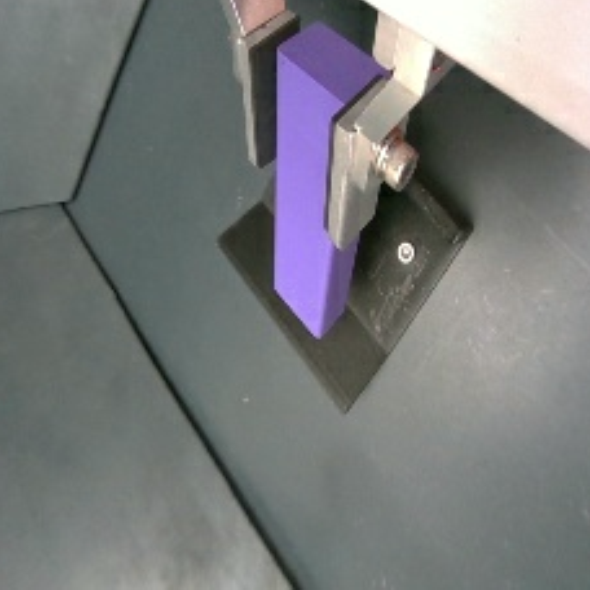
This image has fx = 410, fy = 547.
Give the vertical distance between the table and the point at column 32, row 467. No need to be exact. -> 3 inches
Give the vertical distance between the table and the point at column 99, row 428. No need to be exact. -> 2 inches
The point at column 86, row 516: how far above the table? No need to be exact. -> 3 inches
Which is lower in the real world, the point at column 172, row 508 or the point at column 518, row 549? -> The point at column 518, row 549
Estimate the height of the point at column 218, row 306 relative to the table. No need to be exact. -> 0 inches
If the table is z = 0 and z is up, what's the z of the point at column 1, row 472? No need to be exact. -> 4 inches
